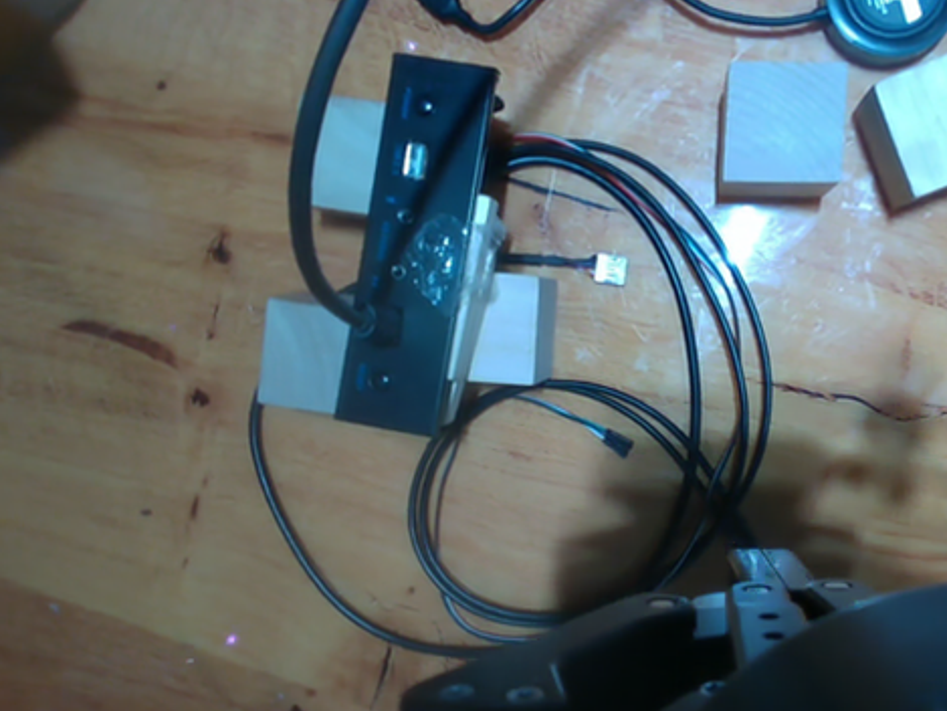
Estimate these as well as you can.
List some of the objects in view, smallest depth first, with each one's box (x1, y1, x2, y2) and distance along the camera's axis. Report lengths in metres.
- wooden block: [717, 63, 848, 200], 0.376 m
- wooden block: [313, 97, 386, 216], 0.392 m
- wooden block: [258, 273, 557, 414], 0.395 m
- black cable: [408, 141, 773, 628], 0.432 m

